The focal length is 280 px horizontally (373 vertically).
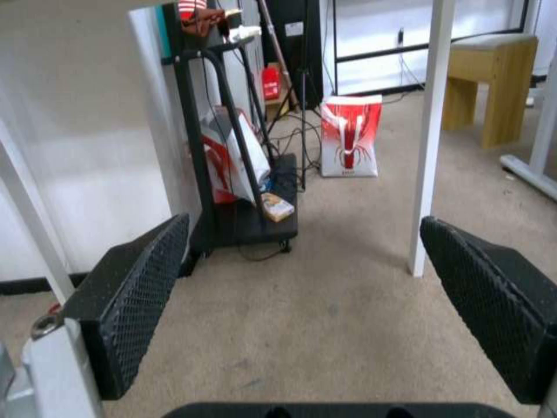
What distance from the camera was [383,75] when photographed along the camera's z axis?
2692 millimetres

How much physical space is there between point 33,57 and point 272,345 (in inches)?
35.71

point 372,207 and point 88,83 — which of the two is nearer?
point 88,83

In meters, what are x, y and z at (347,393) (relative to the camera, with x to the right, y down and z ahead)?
(0.150, 0.303, 0.623)

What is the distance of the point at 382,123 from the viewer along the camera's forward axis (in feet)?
6.802

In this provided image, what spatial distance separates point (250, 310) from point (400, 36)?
8.424 ft

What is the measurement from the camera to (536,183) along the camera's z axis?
113.8cm

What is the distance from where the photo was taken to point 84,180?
0.915 m

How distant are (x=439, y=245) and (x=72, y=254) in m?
1.236

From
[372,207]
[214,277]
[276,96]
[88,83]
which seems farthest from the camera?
[276,96]

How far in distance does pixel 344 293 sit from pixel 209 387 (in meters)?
0.435

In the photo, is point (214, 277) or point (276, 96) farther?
point (276, 96)

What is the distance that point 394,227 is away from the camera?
1086mm

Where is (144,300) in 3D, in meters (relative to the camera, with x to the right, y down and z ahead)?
(-0.039, 0.019, 0.081)

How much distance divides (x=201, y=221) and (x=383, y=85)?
2.271m

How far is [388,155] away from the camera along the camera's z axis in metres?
1.632

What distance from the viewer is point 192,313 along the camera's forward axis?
890 millimetres

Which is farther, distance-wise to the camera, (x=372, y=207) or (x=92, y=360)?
(x=372, y=207)

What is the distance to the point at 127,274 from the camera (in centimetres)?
7.7

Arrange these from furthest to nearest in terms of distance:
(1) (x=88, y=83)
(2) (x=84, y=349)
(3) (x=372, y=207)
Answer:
(3) (x=372, y=207) → (1) (x=88, y=83) → (2) (x=84, y=349)

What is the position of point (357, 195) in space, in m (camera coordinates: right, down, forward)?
(0.358, -0.054, 1.313)

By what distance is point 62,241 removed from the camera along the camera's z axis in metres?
1.003

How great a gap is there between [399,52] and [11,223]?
2673 millimetres
